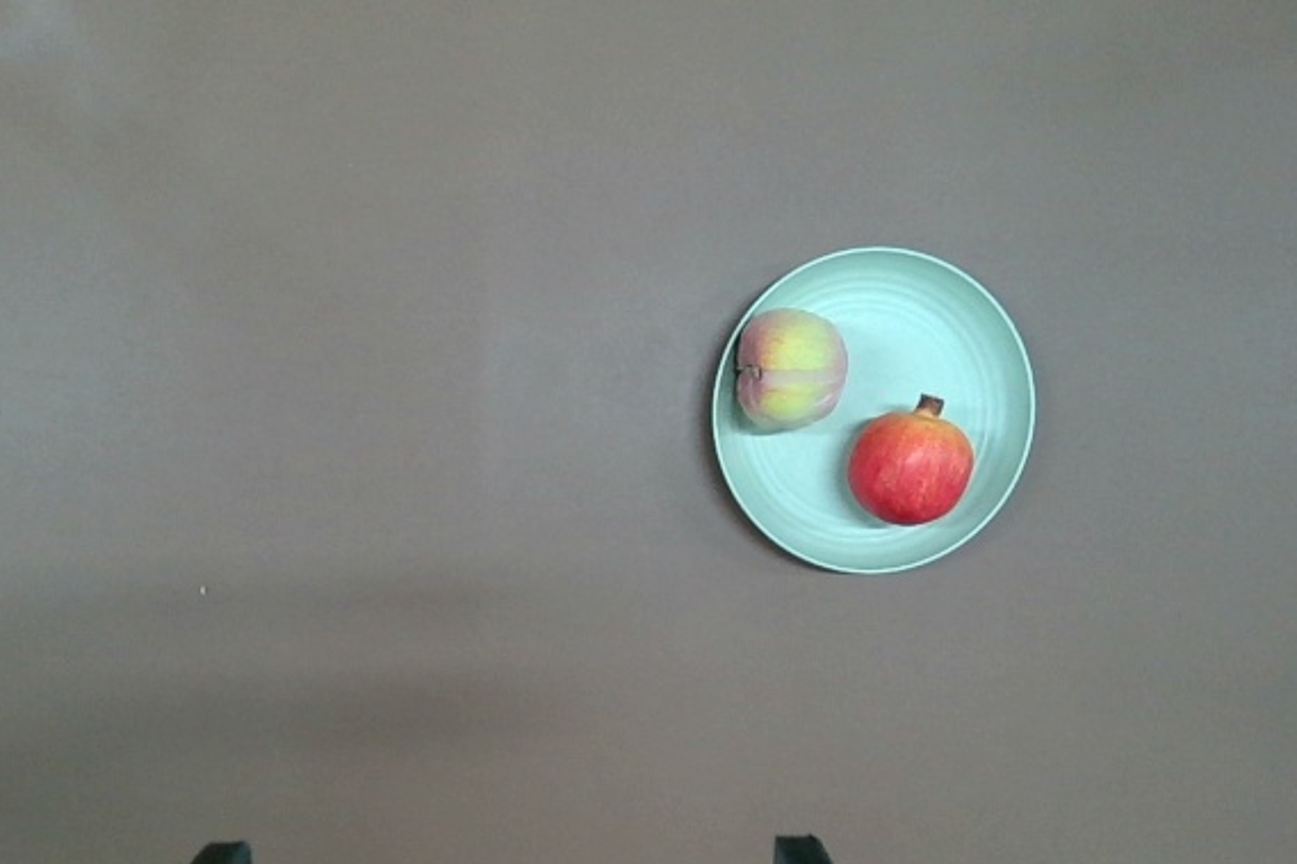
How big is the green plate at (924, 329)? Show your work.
True size ≈ 22.9 cm
Opposite edges: (757, 525), (988, 294)
Size in pixels = √((988 − 757)² + (525 − 294)²) = 327 px
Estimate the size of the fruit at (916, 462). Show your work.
True size ≈ 8.0 cm
Opposite edges: (854, 494), (966, 438)
Size in pixels = √((966 − 854)² + (494 − 438)²) = 125 px
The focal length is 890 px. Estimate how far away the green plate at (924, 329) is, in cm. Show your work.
Depth = focal length × true size ÷ size in pixels = 890 × 22.9 ÷ 327 = 62.3 cm
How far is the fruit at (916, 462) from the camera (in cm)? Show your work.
Depth = focal length × true size ÷ size in pixels = 890 × 8.0 ÷ 125 = 57.0 cm
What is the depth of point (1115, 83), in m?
0.615
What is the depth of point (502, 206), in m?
0.627
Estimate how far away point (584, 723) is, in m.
0.656
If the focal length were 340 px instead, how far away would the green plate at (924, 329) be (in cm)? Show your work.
Depth = focal length × true size ÷ size in pixels = 340 × 22.9 ÷ 327 = 23.8 cm
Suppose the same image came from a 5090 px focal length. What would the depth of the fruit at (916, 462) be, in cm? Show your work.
Depth = focal length × true size ÷ size in pixels = 5090 × 8.0 ÷ 125 = 325.8 cm
